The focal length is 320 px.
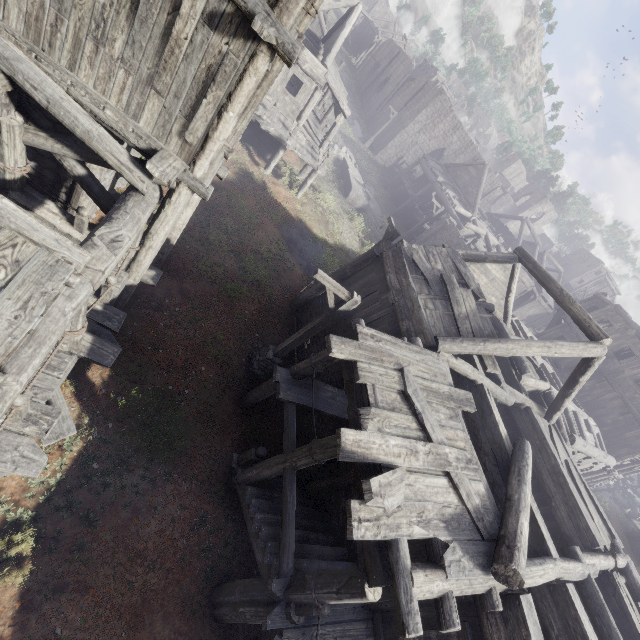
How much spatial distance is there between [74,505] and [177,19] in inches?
343

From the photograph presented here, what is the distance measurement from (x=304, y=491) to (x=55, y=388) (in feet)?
21.9

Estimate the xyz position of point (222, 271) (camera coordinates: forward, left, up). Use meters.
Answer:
(12.28, 3.74, 1.86)

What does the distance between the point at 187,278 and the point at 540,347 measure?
11226 millimetres

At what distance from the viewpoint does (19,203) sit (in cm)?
650

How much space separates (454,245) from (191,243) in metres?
18.9

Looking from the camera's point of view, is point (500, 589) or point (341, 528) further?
point (341, 528)

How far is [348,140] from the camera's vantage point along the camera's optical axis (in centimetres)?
3459

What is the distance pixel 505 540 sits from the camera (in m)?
5.41

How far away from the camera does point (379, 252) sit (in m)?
11.8

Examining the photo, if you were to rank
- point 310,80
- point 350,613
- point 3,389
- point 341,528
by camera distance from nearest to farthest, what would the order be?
1. point 3,389
2. point 350,613
3. point 341,528
4. point 310,80

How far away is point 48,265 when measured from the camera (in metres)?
4.06

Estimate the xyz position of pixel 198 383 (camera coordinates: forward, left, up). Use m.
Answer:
(9.54, 3.62, -1.89)

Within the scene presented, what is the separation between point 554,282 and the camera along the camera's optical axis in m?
11.1

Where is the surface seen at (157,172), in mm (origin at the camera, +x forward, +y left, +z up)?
(5590, 2839, 2577)

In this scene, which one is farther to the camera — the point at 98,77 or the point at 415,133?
the point at 415,133

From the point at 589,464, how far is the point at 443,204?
838 inches

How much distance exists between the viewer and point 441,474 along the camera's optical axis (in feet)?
19.4

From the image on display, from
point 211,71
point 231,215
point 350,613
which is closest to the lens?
point 211,71

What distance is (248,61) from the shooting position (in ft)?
16.4

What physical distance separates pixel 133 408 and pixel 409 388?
652 cm

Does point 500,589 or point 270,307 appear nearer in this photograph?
point 500,589

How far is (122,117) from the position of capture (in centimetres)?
554
